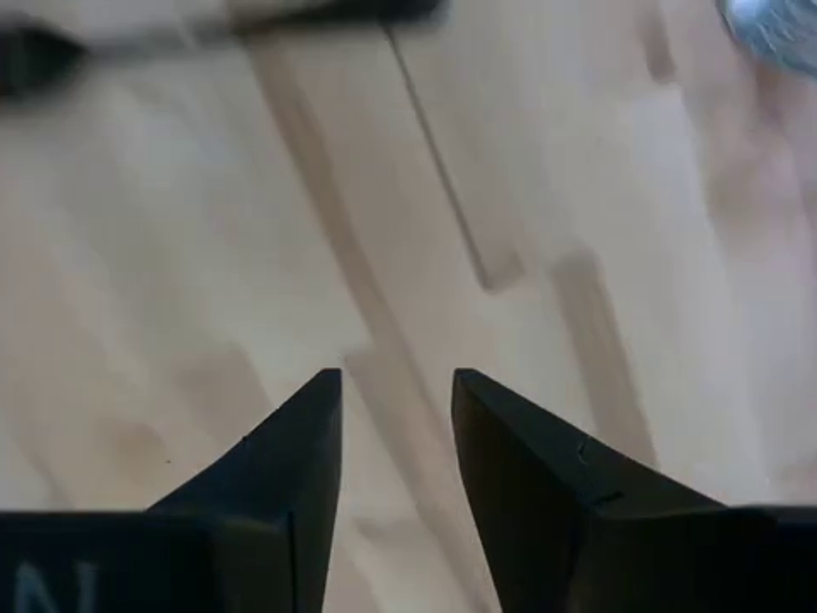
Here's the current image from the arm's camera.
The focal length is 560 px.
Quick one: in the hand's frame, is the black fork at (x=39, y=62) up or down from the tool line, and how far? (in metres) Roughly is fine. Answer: 0.07 metres up.
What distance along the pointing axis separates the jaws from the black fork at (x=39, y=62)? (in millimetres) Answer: 89 millimetres.
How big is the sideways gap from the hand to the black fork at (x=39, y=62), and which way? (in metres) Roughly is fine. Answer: 0.11 metres left.
